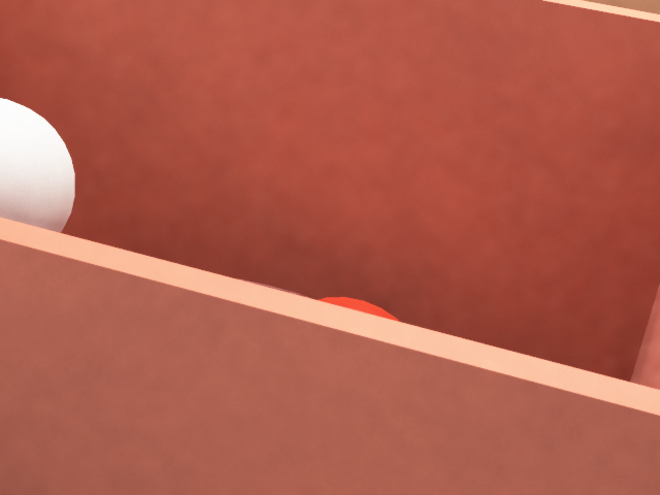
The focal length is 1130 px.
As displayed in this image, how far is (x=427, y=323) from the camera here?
554mm

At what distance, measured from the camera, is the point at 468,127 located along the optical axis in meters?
0.497

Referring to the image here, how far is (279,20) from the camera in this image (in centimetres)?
49.9

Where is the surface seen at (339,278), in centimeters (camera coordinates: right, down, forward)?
(0.5, 1.6, 55.8)

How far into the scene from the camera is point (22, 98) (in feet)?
1.850

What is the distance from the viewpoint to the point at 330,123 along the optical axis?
0.517 metres

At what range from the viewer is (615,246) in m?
0.503

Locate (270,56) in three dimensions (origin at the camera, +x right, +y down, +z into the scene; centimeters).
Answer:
(-2.7, -8.7, 50.9)

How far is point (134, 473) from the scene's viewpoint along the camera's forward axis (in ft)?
0.983

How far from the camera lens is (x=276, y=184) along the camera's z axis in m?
0.542

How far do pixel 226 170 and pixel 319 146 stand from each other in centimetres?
5.1

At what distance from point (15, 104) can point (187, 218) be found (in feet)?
0.525

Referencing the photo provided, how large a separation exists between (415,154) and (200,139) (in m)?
0.106

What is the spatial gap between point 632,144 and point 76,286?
28.3 centimetres

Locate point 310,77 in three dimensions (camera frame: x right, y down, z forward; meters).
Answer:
(-0.009, -0.077, 0.509)

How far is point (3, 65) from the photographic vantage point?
0.558 metres

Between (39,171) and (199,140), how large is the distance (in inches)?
5.74
